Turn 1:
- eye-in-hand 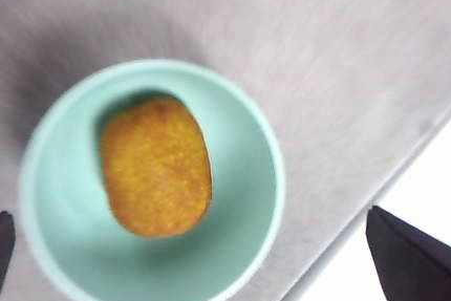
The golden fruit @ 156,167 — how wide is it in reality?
5.5 centimeters

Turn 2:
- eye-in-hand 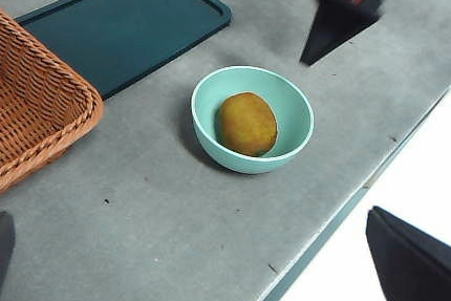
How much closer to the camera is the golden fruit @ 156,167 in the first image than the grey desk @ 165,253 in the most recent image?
18.0 centimeters

